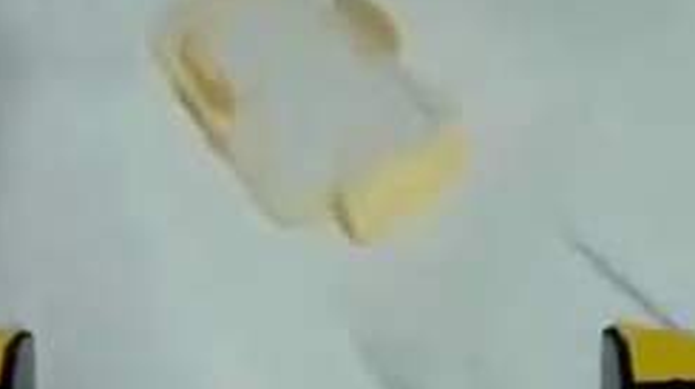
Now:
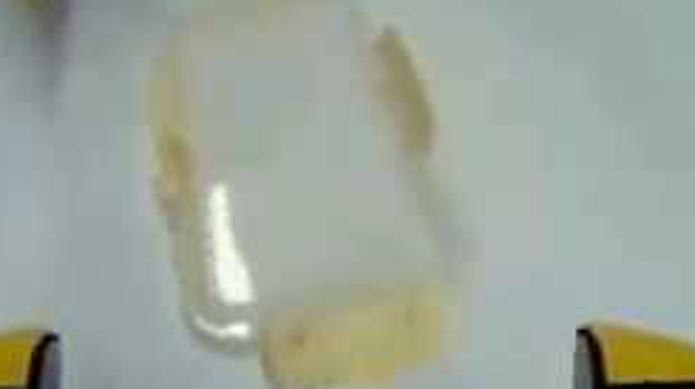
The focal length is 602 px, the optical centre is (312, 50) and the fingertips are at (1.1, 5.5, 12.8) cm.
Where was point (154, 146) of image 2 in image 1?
[181, 101]
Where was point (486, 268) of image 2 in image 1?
[475, 126]
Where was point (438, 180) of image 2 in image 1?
[416, 73]
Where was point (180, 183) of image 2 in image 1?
[225, 119]
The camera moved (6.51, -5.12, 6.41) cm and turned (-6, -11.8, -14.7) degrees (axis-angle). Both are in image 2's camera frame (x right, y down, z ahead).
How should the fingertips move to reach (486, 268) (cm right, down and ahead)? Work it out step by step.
In image 1: (475, 126)
Lens distortion: too large to triangulate
Depth ~ 21.6 cm
Right of the camera ~ 6.8 cm
Down from the camera ~ 8.4 cm
Offset = (right, down, depth) - fingertips = (6.8, 8.4, 21.6) - (1.1, 5.5, 12.8) = (5.7, 2.9, 8.8) cm
Between the fingers? no
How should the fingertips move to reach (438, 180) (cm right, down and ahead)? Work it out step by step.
In image 1: (416, 73)
Lens distortion: small
With the camera's turn undone = (416, 73) rotated by (6, 11.8, 14.7) degrees = (547, 54)
Disparity in y = 54 - 180 = -126 px
Pixels from centre = 54 - 50 = 4 px
Depth = (focal length * move down - pixels from centre * move ahead) / disparity = (602 * (-5.12) - 4 * 6.41) / (-126) = (-3082.24 - 25.64) / (-126) = -3107.88 / (-126) = 24.7 cm
Right of the camera ~ 5.3 cm
Down from the camera ~ 5.5 cm
Offset = (right, down, depth) - fingertips = (5.3, 5.5, 24.7) - (1.1, 5.5, 12.8) = (4.2, 0.0, 11.9) cm
Between the fingers? no
